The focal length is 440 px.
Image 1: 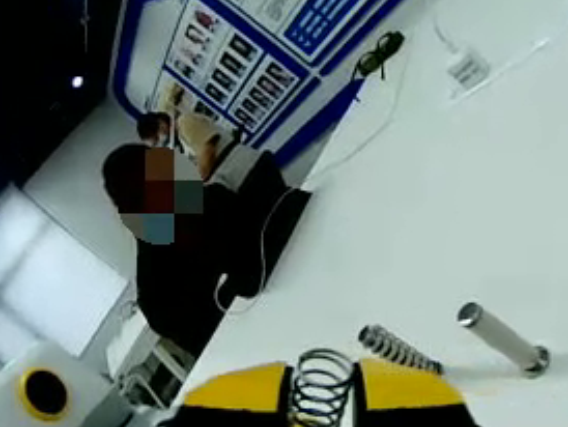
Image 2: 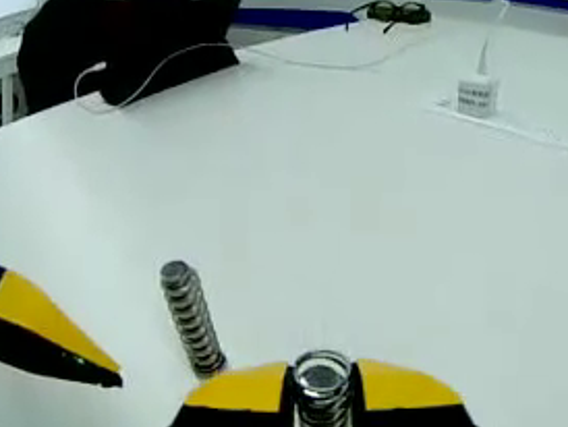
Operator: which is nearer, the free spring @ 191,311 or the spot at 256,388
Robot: spot at 256,388
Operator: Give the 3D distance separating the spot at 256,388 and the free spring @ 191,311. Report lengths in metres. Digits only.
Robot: 0.08
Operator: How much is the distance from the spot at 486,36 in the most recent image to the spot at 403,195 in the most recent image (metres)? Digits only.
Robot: 0.65
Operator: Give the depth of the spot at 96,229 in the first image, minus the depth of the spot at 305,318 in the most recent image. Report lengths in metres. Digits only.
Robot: 4.29
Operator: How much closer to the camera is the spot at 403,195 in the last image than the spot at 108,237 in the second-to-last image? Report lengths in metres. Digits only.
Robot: 4.24
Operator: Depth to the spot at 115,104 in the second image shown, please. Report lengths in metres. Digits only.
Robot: 0.57
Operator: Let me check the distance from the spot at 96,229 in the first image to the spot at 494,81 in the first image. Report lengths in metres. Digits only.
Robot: 4.70
